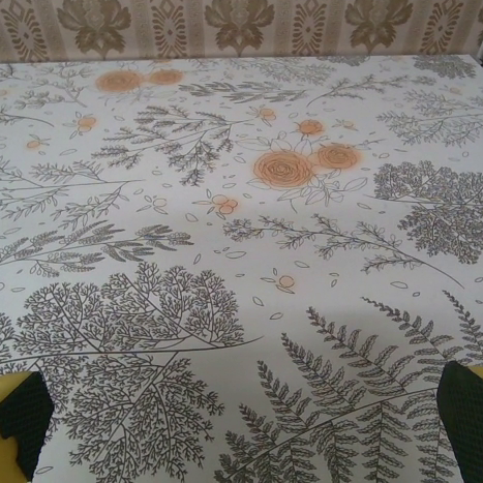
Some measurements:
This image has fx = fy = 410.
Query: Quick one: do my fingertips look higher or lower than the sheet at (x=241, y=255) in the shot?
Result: Lower
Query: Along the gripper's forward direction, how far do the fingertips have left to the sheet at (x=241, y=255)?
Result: Approx. 12.8 cm
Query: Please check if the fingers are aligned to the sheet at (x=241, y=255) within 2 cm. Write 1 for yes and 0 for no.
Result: 0
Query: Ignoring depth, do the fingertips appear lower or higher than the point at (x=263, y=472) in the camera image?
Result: Higher
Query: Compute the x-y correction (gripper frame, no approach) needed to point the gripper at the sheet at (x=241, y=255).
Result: Left 0.1 cm / down 3.3 cm
